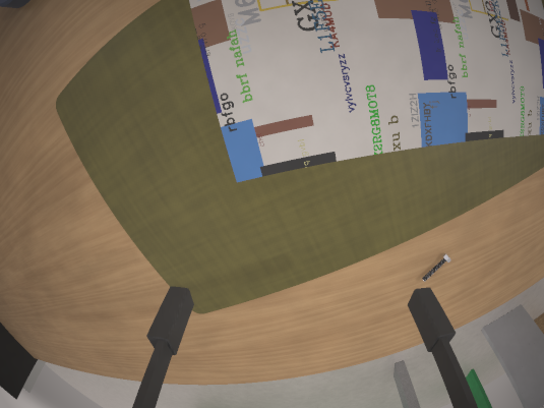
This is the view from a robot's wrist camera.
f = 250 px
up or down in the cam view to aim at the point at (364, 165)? up
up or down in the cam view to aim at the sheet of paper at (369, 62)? up
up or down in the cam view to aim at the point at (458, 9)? up
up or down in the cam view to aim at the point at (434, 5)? up
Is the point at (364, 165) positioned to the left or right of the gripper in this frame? right
